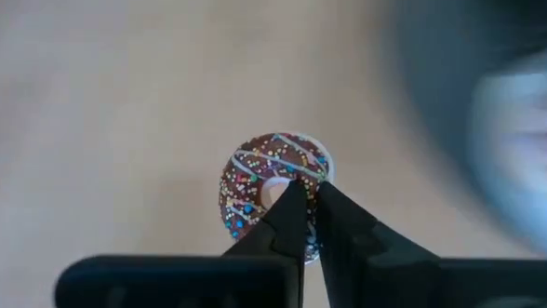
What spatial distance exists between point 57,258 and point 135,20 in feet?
0.575

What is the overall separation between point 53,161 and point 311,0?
234 mm

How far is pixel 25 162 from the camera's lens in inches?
7.76

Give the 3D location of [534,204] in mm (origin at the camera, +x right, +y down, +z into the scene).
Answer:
(198, 38, 224)

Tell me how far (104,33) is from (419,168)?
10.29 inches

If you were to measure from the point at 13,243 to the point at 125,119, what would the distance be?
98mm

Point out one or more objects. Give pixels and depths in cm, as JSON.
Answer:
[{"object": "chocolate donut", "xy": [258, 174], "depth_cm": 11.2}]

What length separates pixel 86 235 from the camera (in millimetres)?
190

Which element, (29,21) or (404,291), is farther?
(29,21)

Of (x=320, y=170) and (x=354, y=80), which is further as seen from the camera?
(x=354, y=80)

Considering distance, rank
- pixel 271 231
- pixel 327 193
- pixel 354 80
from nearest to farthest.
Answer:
pixel 271 231
pixel 327 193
pixel 354 80

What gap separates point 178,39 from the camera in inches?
9.24

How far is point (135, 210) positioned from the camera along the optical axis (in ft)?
0.650

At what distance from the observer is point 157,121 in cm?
21.6

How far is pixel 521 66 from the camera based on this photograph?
25.1 centimetres

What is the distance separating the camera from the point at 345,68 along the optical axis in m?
0.248

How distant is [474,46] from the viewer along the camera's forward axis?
0.886 feet

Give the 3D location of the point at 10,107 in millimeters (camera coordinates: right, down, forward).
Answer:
(-177, -31, 205)
